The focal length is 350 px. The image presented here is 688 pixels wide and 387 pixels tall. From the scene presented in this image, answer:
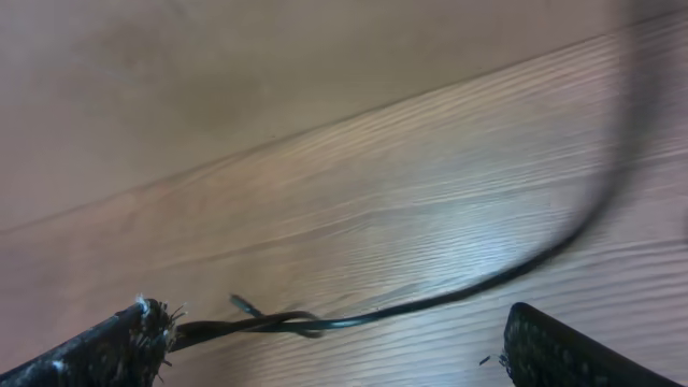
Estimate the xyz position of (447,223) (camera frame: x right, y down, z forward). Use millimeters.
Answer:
(134, 39, 437)

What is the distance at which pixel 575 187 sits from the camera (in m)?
0.394

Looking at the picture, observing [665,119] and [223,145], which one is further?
[223,145]

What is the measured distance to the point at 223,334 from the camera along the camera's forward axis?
1.678 ft

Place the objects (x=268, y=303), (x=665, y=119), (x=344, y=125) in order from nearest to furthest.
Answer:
(x=665, y=119) < (x=268, y=303) < (x=344, y=125)

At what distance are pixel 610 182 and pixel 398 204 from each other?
23.9 cm

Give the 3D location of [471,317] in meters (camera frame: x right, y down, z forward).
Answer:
(0.149, 0.144, 0.397)

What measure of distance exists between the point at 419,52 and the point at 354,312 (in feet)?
1.101

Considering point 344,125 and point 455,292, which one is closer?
point 455,292

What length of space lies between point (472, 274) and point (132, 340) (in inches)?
15.43

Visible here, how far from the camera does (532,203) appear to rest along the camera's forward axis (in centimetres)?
40.6

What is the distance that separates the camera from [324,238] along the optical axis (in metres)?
0.495

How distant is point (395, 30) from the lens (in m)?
0.388

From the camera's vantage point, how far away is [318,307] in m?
0.468

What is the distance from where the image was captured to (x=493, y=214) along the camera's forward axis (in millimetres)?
419

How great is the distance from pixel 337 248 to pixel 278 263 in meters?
0.093

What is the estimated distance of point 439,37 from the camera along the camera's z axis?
40.5 centimetres
